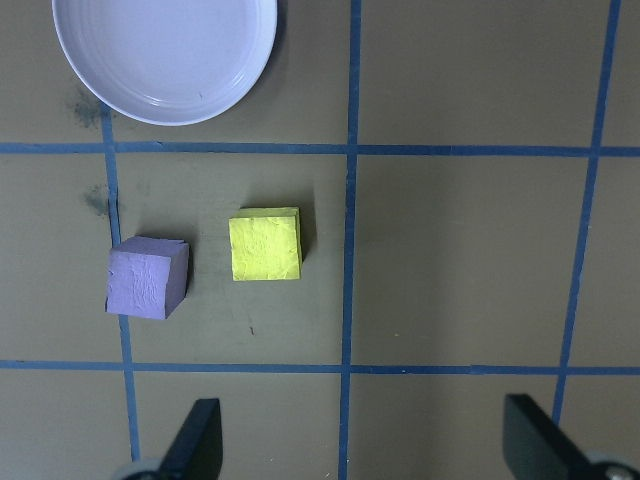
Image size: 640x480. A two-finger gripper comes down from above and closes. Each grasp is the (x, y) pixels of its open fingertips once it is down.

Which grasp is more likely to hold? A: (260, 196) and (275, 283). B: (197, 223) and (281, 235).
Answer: A

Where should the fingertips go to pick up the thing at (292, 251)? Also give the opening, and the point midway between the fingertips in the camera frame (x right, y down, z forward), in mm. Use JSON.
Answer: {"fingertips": [[226, 242], [311, 239]], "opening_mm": 83, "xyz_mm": [-55, 4, 450]}

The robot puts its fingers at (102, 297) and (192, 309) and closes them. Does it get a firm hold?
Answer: Yes

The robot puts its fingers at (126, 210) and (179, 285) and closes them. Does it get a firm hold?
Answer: No

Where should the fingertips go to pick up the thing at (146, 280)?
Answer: [[106, 262], [196, 275]]

